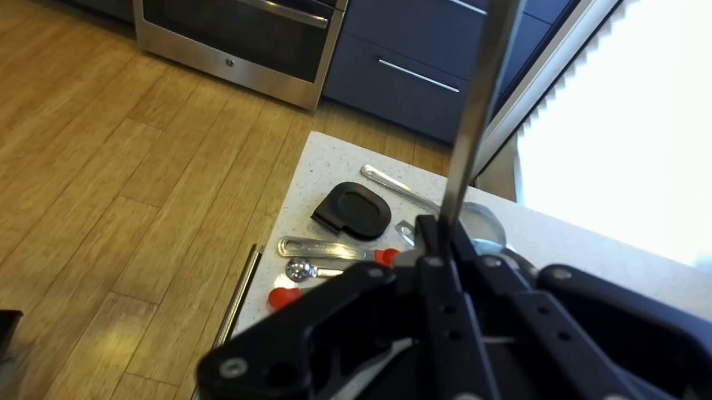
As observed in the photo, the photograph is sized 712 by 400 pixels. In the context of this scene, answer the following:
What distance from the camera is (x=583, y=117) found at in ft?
4.04

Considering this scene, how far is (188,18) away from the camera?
1559 mm

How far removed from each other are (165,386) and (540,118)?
1432 millimetres

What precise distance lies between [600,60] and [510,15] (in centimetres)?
140.6

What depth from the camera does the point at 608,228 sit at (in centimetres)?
96.6

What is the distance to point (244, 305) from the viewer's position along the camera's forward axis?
1.064 feet

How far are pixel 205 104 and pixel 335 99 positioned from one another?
524 millimetres

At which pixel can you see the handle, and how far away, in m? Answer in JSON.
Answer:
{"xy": [479, 101], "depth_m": 0.119}

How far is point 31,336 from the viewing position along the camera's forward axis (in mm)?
1041

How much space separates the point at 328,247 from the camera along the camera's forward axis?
370mm

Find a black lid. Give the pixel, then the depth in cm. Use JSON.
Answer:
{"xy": [357, 210], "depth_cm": 39.9}

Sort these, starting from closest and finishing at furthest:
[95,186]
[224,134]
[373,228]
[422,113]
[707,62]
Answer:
[373,228], [707,62], [95,186], [224,134], [422,113]

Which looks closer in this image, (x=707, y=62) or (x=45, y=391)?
(x=707, y=62)

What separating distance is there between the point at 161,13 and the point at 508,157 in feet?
4.64

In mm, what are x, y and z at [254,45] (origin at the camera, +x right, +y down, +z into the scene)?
(-384, -586, 1606)

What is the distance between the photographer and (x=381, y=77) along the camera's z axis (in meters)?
1.68

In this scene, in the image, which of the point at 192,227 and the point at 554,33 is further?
the point at 554,33

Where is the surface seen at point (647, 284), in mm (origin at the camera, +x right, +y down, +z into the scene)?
(328, 96, 471)

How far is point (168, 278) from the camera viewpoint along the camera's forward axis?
1.23 meters
